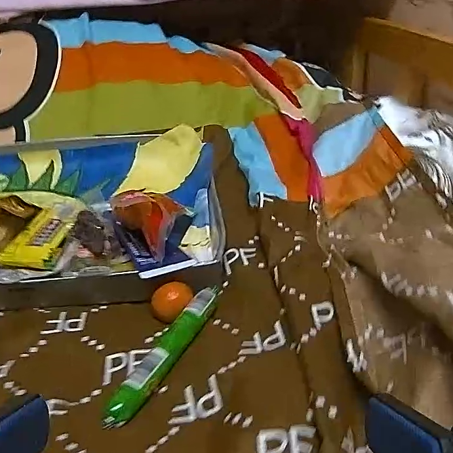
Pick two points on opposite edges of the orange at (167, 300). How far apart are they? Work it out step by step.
True size ≈ 3.3 cm
Opposite edges: (155, 315), (184, 283)
Size in the image = √((184 − 155)² + (315 − 283)²) = 43 px
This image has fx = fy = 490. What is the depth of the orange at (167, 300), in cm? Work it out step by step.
Depth = focal length × true size ÷ size in the image = 490 × 3.3 ÷ 43 = 37.6 cm
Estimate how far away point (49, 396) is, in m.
0.304
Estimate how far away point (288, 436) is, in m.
0.243
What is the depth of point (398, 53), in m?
0.582
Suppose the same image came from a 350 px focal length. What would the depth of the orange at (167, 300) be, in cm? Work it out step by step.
Depth = focal length × true size ÷ size in the image = 350 × 3.3 ÷ 43 = 26.9 cm
